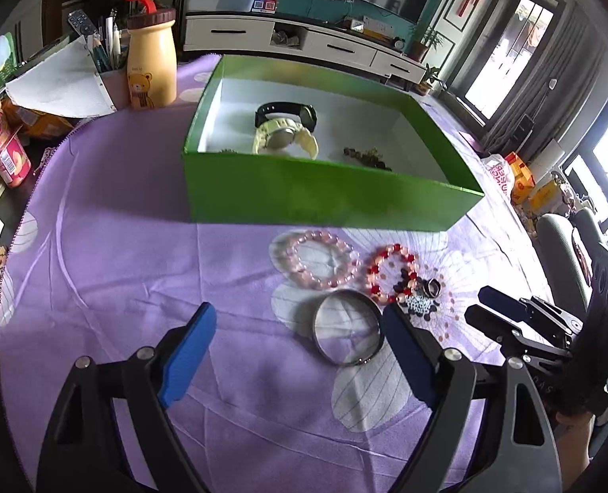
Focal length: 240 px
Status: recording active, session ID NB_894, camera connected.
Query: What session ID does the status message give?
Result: NB_894
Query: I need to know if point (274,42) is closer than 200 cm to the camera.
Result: yes
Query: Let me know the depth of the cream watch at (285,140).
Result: 23.4 cm
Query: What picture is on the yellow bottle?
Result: A cartoon bear
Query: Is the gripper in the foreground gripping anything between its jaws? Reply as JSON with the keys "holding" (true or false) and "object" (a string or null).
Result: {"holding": false, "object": null}
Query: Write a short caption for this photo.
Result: Bracelets and an open box on a table
